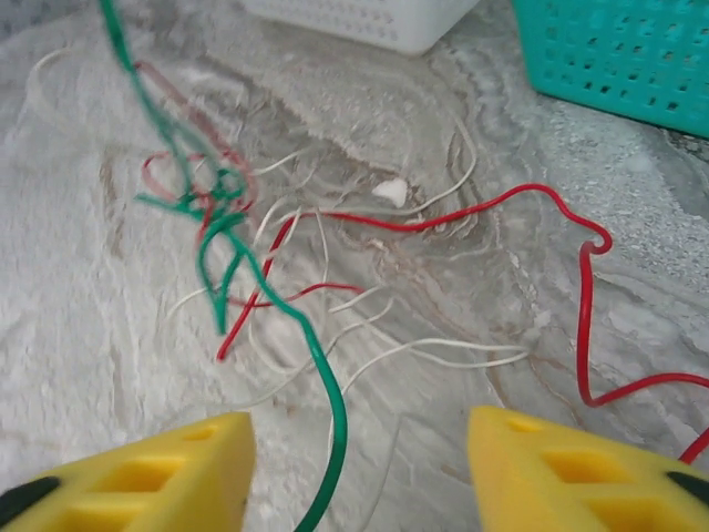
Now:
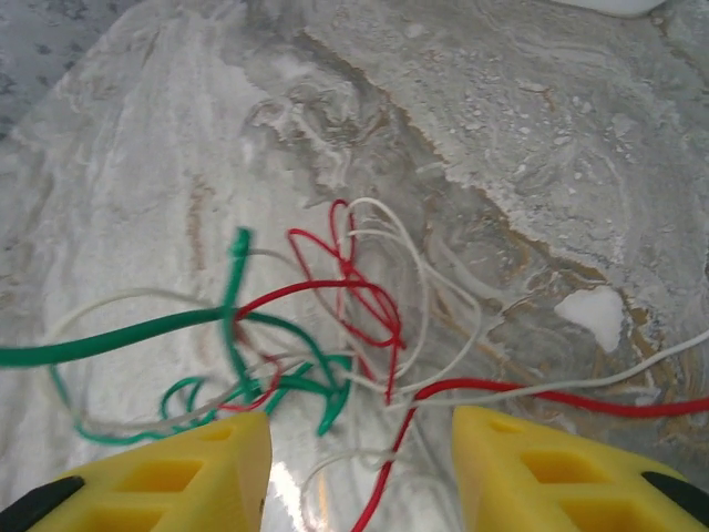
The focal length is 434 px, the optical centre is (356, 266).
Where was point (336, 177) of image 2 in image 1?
[231, 138]
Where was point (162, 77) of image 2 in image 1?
[70, 77]
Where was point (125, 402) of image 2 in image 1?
[36, 297]
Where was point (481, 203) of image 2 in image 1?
[330, 145]
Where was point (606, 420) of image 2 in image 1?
[398, 237]
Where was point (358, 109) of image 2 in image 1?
[248, 99]
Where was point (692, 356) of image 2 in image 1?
[440, 202]
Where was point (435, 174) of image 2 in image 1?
[301, 132]
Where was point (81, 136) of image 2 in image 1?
out of view
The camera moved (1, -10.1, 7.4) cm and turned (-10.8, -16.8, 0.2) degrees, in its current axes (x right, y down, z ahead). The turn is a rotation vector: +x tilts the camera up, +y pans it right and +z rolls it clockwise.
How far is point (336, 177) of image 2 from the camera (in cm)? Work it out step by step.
Match in image 1: (231, 138)
Lens distortion: small
With the camera's turn undone = (231, 138) rotated by (10.8, 16.8, -0.2) degrees = (357, 50)
Shift in y = 50 - 177 = -127 px
Pixels from centre = 50 - 266 = -216 px
Depth = (focal length × move down - pixels from centre × move ahead) / shift = (434 × (-10.1) - (-216) × 7.4) / (-127) = (-4383.4 - (-1598.4)) / (-127) = -2785 / (-127) = 21.9 cm
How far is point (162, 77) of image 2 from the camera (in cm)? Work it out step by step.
Match in image 1: (70, 77)
Lens distortion: small
With the camera's turn undone = (70, 77) rotated by (10.8, 16.8, -0.2) degrees = (208, 6)
Shift in y = 6 - 77 = -71 px
Pixels from centre = 6 - 266 = -260 px
Depth = (focal length × move down - pixels from centre × move ahead) / shift = (434 × (-10.1) - (-260) × 7.4) / (-71) = (-4383.4 - (-1924)) / (-71) = -2459.4 / (-71) = 34.6 cm
